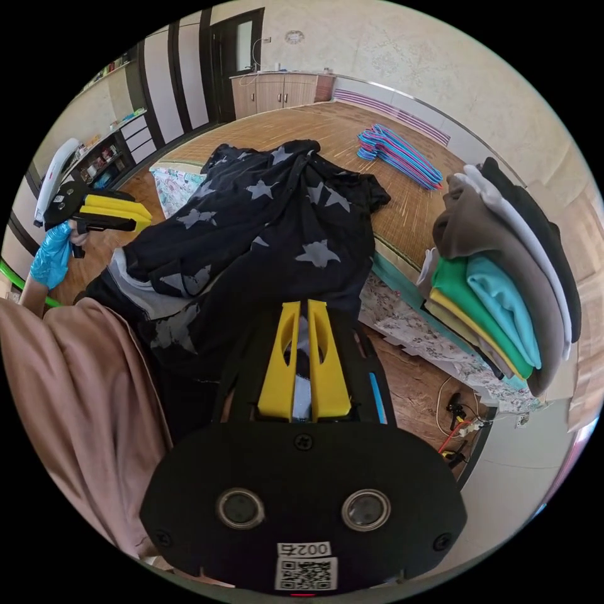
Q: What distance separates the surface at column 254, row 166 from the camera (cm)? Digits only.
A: 53.1
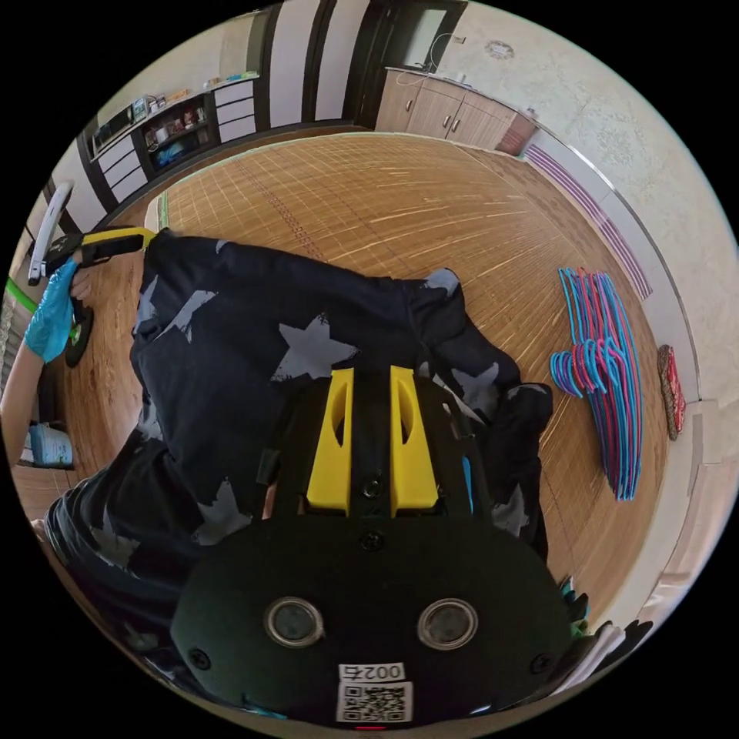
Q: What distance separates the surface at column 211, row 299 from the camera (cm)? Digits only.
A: 25.5
